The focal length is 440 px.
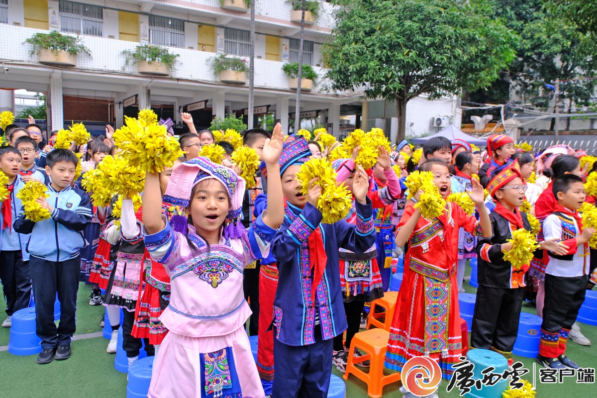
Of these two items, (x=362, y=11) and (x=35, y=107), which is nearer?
(x=362, y=11)

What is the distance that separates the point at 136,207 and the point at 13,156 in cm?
206

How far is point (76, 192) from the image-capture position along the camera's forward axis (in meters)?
3.87

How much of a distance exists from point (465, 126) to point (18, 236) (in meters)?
23.3

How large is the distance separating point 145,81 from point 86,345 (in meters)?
13.6

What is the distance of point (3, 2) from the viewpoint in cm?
1444

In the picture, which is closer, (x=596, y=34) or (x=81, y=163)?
(x=81, y=163)

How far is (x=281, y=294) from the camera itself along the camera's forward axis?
2508mm

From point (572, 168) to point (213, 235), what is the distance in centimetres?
428

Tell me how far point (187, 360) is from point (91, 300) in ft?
11.7

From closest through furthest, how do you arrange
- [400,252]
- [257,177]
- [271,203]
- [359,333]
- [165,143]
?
1. [165,143]
2. [271,203]
3. [359,333]
4. [257,177]
5. [400,252]

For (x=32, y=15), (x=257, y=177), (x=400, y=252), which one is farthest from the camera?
(x=32, y=15)

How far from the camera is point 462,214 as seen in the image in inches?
136

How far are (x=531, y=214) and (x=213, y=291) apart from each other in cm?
348

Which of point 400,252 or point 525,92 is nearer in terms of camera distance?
point 400,252

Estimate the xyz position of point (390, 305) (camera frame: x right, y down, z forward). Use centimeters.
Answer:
(87, 100, 413)

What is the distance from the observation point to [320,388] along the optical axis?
247 cm

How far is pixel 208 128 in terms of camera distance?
19328mm

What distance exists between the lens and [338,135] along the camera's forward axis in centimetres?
2222

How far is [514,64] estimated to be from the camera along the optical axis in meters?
23.2

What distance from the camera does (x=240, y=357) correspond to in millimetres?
2244

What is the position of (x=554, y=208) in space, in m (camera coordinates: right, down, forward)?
(2.42, 0.09, 4.13)

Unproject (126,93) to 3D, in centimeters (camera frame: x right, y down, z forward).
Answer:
(-716, -439, 1825)
